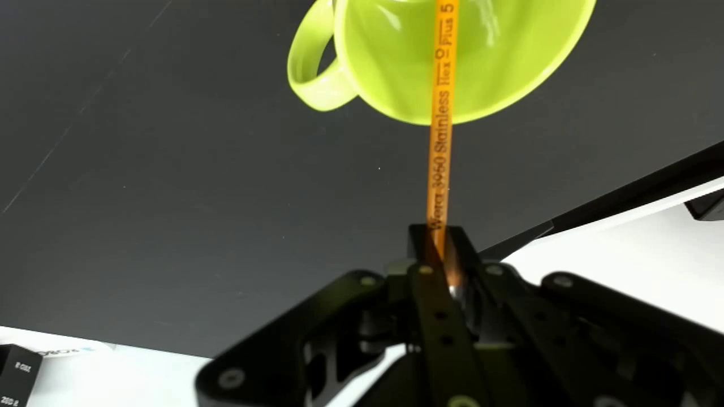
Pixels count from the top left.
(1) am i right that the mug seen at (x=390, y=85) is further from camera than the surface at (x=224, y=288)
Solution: No.
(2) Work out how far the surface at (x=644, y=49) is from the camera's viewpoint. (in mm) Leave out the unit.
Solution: 270
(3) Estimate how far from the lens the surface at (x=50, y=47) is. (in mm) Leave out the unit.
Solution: 236
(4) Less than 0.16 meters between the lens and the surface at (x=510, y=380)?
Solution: Yes.
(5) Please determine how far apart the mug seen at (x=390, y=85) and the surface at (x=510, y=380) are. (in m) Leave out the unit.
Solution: 0.122
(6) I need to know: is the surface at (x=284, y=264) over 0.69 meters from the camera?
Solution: No.
